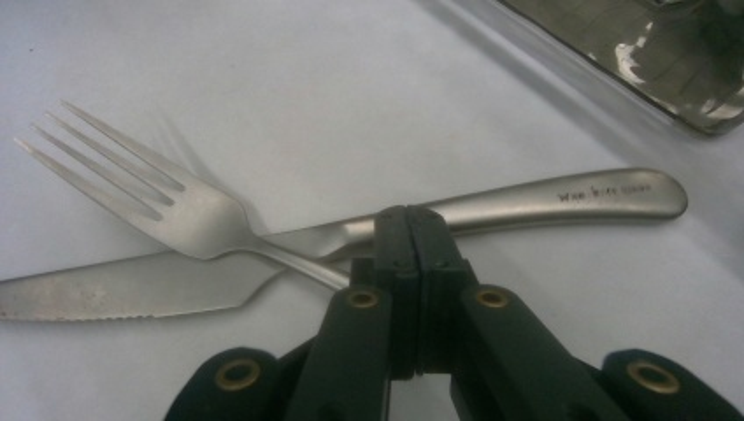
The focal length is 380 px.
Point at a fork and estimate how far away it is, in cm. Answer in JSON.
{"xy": [185, 213], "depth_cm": 12.5}
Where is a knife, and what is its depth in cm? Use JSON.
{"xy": [164, 285], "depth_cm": 11.8}
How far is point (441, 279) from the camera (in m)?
0.073
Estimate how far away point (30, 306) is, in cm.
11.8
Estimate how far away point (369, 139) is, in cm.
13.7
